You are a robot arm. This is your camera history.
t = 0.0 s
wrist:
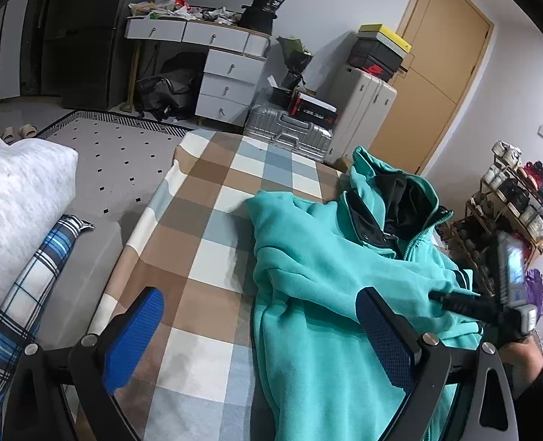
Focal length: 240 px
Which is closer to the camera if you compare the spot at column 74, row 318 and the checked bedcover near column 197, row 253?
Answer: Of the spot at column 74, row 318 and the checked bedcover near column 197, row 253, the camera is closer to the spot at column 74, row 318.
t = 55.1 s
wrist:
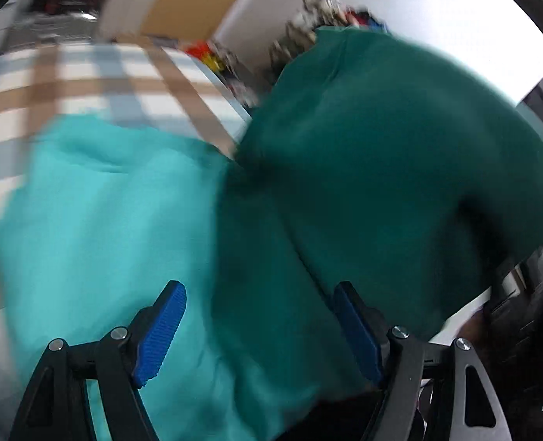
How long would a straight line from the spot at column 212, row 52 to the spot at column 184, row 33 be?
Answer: As the crow flies, the spot at column 212, row 52 to the spot at column 184, row 33 is 46.3 centimetres.
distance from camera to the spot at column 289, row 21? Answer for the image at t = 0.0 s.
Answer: The image puts the spot at column 289, row 21 at a depth of 124.3 centimetres.
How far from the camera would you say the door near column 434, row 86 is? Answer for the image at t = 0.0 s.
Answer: The distance between the lens and the door near column 434, row 86 is 143.6 centimetres.
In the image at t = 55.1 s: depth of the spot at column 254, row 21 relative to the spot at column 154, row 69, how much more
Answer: The extra depth of the spot at column 254, row 21 over the spot at column 154, row 69 is 108.5 centimetres.
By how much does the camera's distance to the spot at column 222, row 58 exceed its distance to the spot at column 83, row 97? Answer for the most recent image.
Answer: From the camera, the spot at column 222, row 58 is more distant than the spot at column 83, row 97 by 115.4 centimetres.
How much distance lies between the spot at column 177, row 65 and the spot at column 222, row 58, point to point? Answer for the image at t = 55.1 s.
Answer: The straight-line distance between the spot at column 177, row 65 and the spot at column 222, row 58 is 127.9 centimetres.
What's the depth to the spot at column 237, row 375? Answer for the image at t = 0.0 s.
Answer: The spot at column 237, row 375 is at a depth of 18.3 centimetres.
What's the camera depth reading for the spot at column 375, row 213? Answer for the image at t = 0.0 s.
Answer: From where the picture was taken, the spot at column 375, row 213 is about 41.6 centimetres away.
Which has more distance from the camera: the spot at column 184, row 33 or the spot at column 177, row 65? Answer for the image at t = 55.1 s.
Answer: Of the spot at column 177, row 65 and the spot at column 184, row 33, the one farther from the camera is the spot at column 184, row 33.
